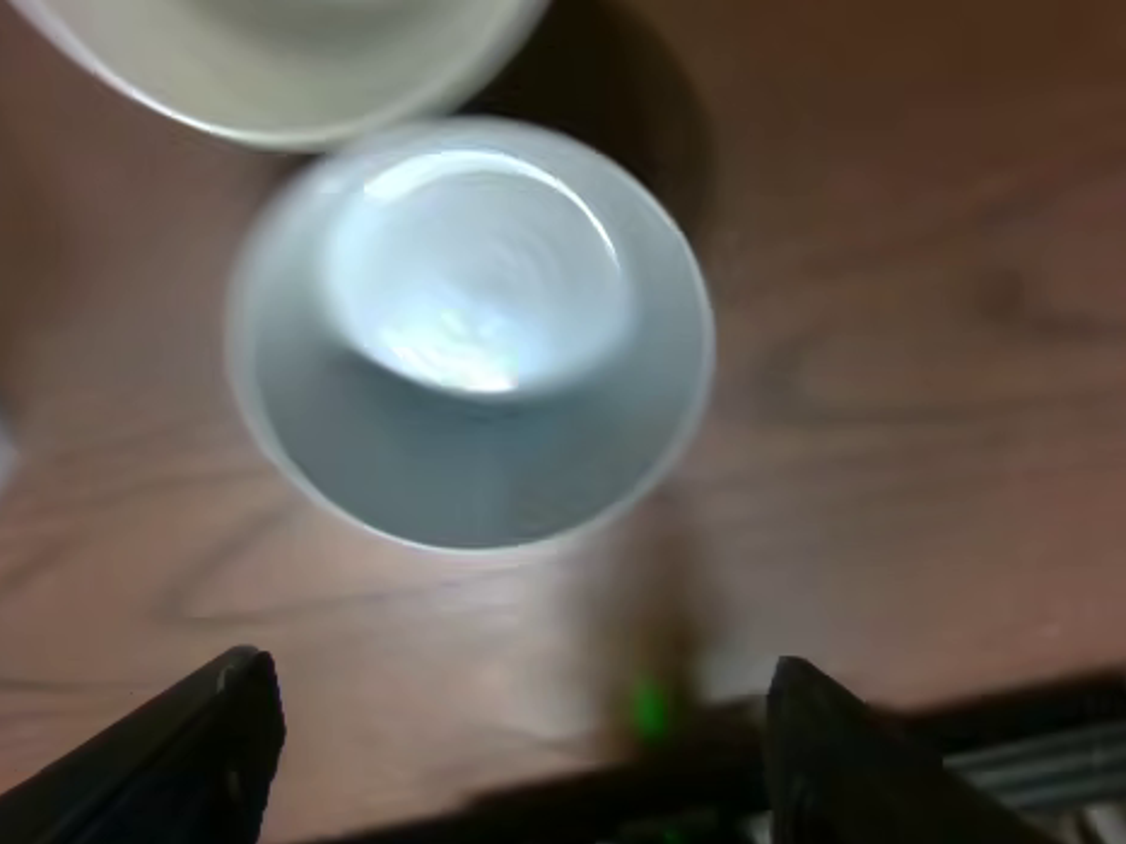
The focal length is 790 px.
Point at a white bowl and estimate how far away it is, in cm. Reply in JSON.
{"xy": [466, 227], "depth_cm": 22.2}
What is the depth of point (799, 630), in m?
0.312
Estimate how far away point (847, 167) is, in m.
0.219
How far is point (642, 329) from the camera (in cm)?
23.2
